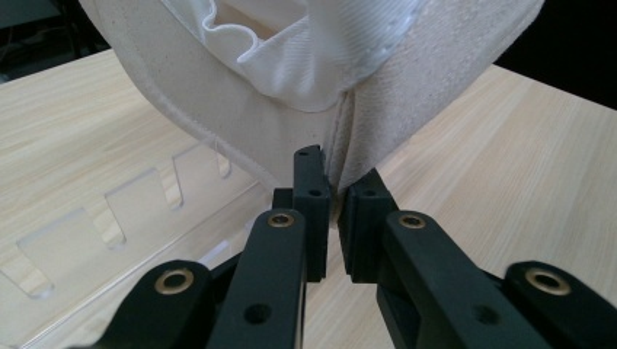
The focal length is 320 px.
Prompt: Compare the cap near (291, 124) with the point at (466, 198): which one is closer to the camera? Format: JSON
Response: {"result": "cap near (291, 124)"}

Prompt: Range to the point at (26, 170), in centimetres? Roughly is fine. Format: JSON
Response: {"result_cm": 25}

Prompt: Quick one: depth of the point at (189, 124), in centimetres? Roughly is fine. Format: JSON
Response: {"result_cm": 17}

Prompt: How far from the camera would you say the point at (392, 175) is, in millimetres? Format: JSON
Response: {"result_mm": 270}

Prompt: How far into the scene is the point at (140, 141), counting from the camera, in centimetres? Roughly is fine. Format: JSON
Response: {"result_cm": 28}

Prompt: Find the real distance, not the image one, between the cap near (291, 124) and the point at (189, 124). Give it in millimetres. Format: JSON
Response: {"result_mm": 58}

